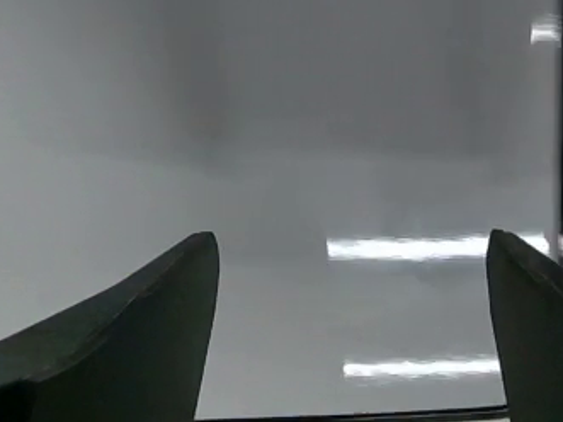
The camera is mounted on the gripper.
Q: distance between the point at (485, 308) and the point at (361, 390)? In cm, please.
The segment joining the point at (485, 308) and the point at (361, 390) has a length of 5.2cm.
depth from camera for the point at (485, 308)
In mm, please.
The range from the camera to the point at (485, 308) is 188mm.
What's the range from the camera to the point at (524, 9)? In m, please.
In camera coordinates, the point at (524, 9) has a depth of 0.136m.
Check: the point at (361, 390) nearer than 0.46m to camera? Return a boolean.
True
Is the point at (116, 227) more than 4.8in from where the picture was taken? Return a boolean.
True
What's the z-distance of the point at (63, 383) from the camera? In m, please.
The point at (63, 383) is at a depth of 0.077m.
